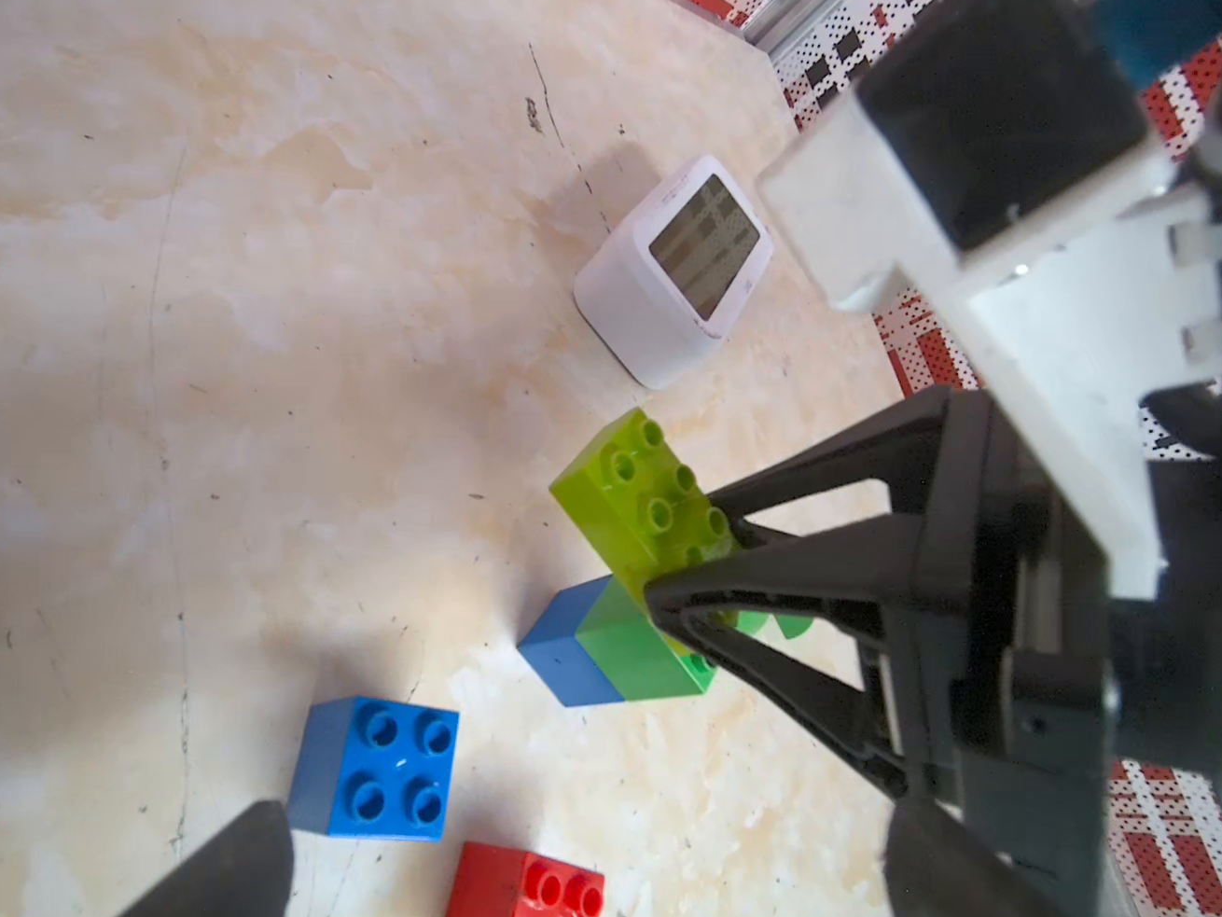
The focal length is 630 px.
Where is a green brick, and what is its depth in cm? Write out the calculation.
Pixel: (631, 650)
Opposite edges: (590, 610), (681, 695)
Size in the image = √((681 − 590)² + (695 − 610)²) = 125 px
True size ≈ 3.9 cm
Distance = focal length × true size / size in the image = 630 × 3.9 / 125 = 19.7 cm
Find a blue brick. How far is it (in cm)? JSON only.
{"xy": [376, 755], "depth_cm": 16.6}
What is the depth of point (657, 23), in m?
0.49
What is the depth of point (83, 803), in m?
0.16
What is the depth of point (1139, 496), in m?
0.10
